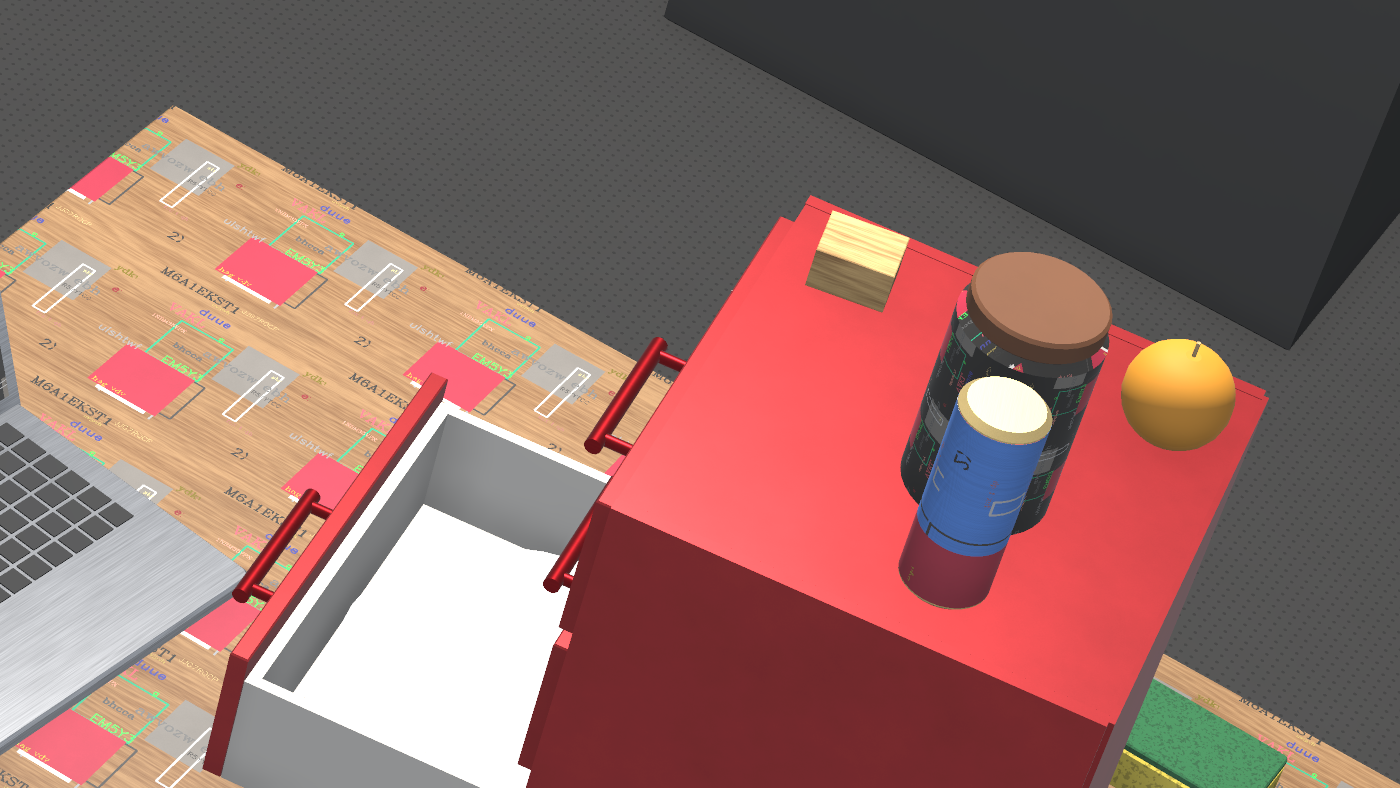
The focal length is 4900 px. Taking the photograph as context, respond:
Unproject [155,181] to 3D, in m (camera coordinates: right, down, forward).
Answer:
(-0.377, -0.147, 3.391)

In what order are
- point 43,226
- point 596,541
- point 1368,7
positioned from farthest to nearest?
point 1368,7 → point 43,226 → point 596,541

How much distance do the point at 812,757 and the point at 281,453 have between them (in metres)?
0.58

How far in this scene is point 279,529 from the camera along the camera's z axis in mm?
3061

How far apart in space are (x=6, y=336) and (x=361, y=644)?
0.32m

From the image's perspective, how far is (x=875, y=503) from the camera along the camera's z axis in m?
2.77

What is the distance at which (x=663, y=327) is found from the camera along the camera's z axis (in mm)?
4459

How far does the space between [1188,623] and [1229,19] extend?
1.883 ft

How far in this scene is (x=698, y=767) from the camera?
2.80m

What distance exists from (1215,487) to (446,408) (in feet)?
1.79

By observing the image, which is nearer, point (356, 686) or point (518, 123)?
point (356, 686)

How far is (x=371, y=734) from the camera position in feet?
9.54

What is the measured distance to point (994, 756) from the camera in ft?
8.92

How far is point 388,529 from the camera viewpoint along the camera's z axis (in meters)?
3.11

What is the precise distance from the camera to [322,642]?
10.024 ft

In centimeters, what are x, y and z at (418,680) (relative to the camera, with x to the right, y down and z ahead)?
(-17.6, 17.9, 306.0)

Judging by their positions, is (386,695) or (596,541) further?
(386,695)
